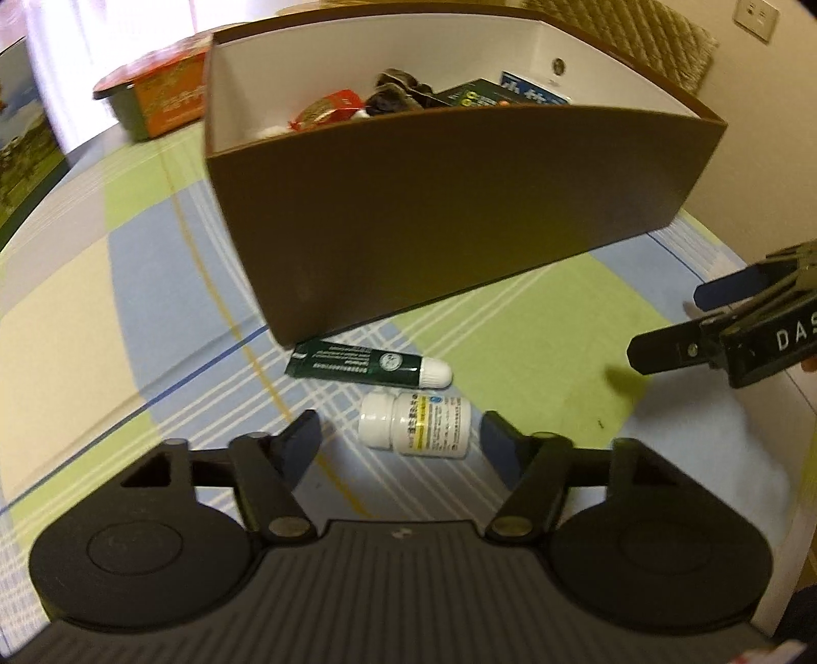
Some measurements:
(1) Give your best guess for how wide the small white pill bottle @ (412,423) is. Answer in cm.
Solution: 2.7 cm
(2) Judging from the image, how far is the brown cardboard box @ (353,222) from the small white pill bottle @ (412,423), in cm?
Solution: 8.3 cm
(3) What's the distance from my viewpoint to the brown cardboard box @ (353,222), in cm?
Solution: 14.3 cm
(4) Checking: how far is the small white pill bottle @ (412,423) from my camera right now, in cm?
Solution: 15.2 cm
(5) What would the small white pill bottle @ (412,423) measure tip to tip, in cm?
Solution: 4.6 cm
